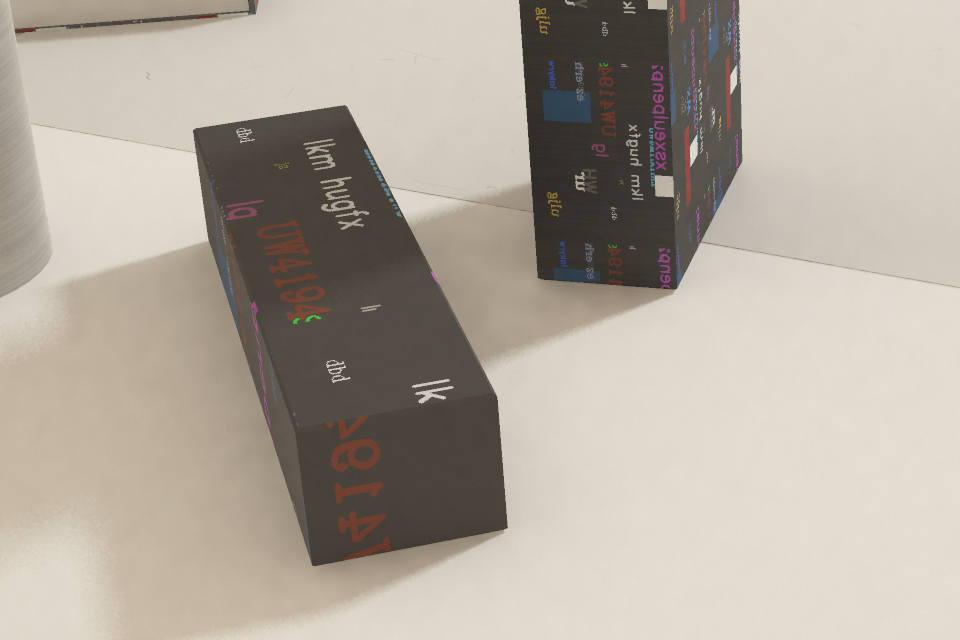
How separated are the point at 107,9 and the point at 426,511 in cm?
39.2

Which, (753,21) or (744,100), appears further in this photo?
(753,21)

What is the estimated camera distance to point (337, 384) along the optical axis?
50.9 cm

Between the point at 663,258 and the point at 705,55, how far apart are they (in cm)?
6.0

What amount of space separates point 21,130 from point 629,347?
18.8cm

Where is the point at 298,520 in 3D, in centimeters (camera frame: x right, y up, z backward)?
(-4.2, -4.7, -52.4)

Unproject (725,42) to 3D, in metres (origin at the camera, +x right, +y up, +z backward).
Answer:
(0.071, 0.080, -0.652)

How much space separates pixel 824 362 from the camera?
57.6 cm

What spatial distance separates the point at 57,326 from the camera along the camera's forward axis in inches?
24.65

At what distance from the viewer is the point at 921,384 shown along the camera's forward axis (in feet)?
1.847

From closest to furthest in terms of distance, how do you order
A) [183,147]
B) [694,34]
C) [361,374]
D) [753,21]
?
[361,374], [694,34], [183,147], [753,21]

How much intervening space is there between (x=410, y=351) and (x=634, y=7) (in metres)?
0.121

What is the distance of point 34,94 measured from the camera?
787 mm

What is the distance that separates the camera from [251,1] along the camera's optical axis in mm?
842

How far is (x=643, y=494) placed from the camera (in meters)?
0.527

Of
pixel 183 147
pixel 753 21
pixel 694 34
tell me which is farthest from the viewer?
pixel 753 21

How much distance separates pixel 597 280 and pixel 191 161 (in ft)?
0.544

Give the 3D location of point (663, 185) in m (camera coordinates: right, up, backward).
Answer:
(0.049, 0.036, -0.603)

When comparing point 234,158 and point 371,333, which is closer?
point 371,333

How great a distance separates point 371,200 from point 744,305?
105mm

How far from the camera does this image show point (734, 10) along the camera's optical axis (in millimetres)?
661

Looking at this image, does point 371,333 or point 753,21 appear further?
point 753,21

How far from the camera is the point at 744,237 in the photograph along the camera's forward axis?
0.644 metres
